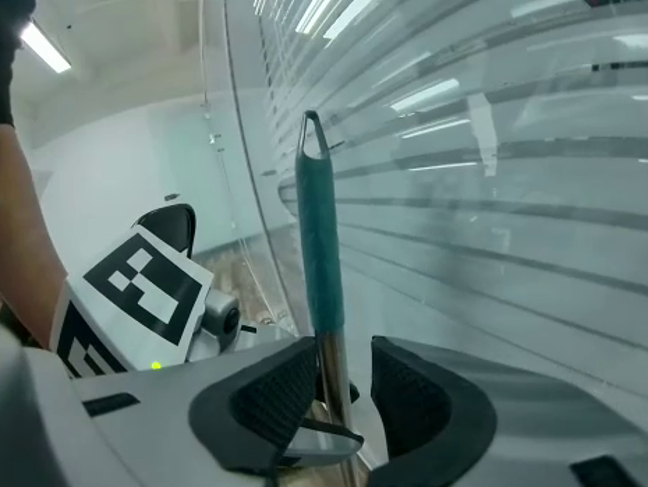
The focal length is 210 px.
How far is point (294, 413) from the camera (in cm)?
7.4
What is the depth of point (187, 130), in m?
2.57
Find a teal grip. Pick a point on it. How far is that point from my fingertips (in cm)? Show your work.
Where the fingertips would meet: at (332, 333), depth ~ 10.7 cm
Teal grip: at (315, 191), depth ~ 9.3 cm
Ahead = object depth - fingertip depth = 9.3 - 10.7 = -1.4 cm
Right of the fingertips ~ -0.6 cm
Down from the fingertips ~ -7.2 cm
Total distance = sqrt(ahead**2 + right**2 + down**2) = sqrt((-1.4)**2 + (-0.6)**2 + (-7.2)**2) = 7.4 cm
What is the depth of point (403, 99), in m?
0.10
